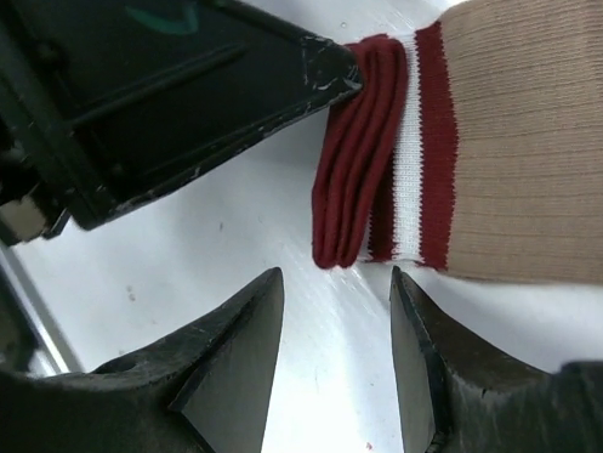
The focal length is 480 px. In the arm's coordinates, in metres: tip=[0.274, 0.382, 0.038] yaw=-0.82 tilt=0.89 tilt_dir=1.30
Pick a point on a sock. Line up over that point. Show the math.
Sock: at (540, 135)
Spot straight below the gripper: (371, 268)
Offset right in the picture ~ 0.054 m
Offset up in the picture ~ 0.044 m
Picture right, in the arm's axes = (cos(yaw), sin(yaw)) = (cos(-0.82), sin(-0.82)) = (0.682, -0.731)
Picture up, in the arm's axes = (-sin(yaw), cos(yaw)) = (0.731, 0.682)
Move = offset right * picture right + offset up * picture up = 0.054 * (0.682, -0.731) + 0.044 * (0.731, 0.682) = (0.069, -0.009) m
Goal = tip + move = (0.274, 0.382) + (0.069, -0.009) = (0.343, 0.373) m
Distance to move = sqrt(0.069**2 + (-0.009)**2) = 0.070 m
Lined up before moving (within 0.02 m)? 0.070 >= 0.02, so no
